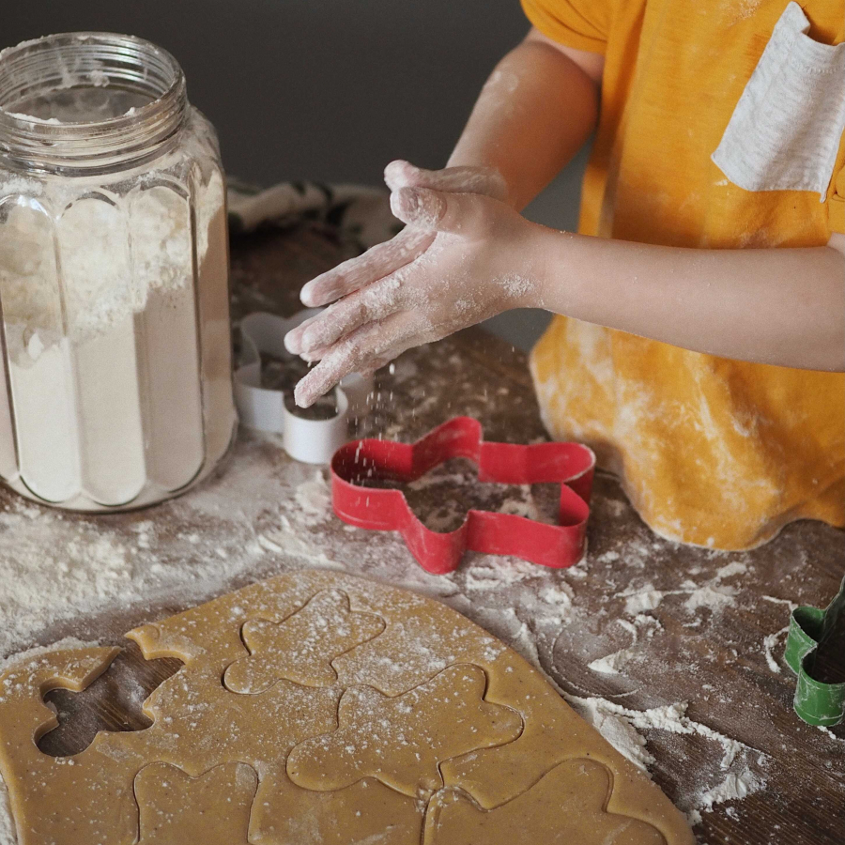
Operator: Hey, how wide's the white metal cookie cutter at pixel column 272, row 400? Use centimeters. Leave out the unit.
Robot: 7.8
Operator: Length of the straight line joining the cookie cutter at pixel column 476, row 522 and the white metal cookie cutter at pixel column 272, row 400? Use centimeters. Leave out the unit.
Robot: 12.9
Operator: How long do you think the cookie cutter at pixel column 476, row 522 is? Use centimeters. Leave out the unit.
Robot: 11.8
